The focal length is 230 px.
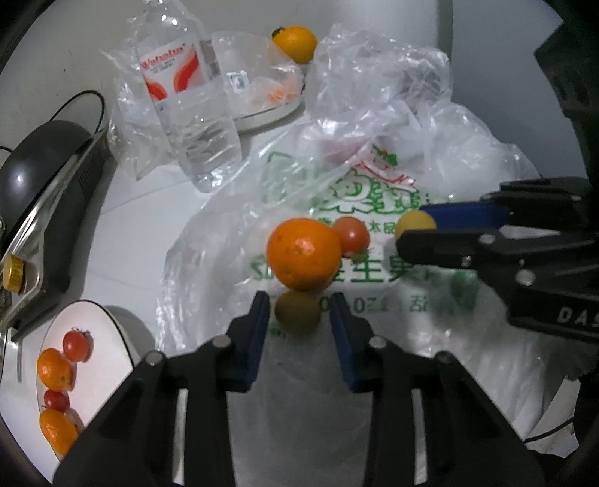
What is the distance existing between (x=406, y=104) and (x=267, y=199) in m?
0.16

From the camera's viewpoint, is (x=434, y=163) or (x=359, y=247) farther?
(x=434, y=163)

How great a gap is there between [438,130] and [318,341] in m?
0.21

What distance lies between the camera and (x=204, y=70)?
0.13m

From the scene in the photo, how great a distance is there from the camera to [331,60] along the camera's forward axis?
15.1 centimetres

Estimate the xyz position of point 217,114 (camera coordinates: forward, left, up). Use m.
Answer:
(0.171, 0.071, 0.112)

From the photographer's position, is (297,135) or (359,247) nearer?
(359,247)

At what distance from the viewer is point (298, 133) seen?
0.17 metres

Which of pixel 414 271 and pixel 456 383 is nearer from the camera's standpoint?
pixel 456 383

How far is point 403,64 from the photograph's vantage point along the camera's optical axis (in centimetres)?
14.0

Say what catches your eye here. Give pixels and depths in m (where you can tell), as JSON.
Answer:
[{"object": "red tomato", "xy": [351, 235], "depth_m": 0.139}, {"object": "white plate", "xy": [109, 348]}, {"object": "orange", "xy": [294, 43], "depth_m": 0.312}, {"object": "printed plastic bag", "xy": [359, 180], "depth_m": 0.195}, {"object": "cooker", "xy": [41, 150]}, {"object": "water bottle", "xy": [187, 97]}]

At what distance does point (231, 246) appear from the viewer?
14.6 centimetres

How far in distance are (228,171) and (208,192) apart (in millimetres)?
32

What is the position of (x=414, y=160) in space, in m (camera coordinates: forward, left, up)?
(0.173, -0.101, 0.071)

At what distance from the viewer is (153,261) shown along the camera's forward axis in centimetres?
17.7

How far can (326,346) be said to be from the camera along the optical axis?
123mm

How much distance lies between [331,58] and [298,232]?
158mm

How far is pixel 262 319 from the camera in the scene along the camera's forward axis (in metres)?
0.10
